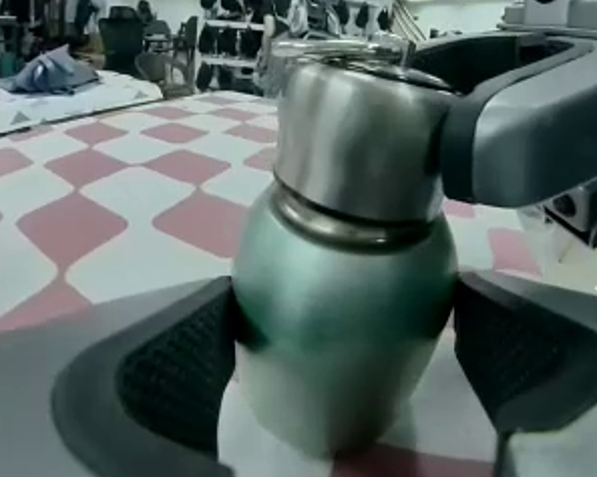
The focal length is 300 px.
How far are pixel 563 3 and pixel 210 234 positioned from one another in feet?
0.839

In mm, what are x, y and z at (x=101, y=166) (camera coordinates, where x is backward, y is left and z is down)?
(-295, 210, -63)

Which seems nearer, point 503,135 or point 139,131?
point 503,135

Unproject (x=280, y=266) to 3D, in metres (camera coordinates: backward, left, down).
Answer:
(-0.093, 0.005, 0.008)

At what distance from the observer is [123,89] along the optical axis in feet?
3.793

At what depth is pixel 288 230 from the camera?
0.090m

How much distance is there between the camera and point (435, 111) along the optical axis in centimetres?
6.6

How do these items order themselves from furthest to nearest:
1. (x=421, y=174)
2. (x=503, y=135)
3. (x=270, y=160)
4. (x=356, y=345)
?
(x=270, y=160) → (x=356, y=345) → (x=421, y=174) → (x=503, y=135)

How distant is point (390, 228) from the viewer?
8.3cm

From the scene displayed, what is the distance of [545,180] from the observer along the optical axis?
0.184ft

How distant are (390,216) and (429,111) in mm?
30

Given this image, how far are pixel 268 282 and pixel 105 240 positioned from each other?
6.72 inches

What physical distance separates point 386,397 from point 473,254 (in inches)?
6.23

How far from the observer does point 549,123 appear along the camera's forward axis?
0.050m

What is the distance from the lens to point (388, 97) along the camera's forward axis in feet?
0.210

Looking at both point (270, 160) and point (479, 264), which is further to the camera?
point (270, 160)

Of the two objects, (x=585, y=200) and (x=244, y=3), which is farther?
(x=244, y=3)

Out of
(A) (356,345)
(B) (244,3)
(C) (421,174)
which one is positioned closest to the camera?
(C) (421,174)

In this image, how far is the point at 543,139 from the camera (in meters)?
0.052

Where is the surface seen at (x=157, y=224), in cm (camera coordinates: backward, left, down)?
(-23.3, 10.8, -0.7)

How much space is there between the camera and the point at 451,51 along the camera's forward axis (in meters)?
0.102

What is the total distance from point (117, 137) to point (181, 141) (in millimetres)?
88

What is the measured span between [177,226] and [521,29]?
0.255 metres
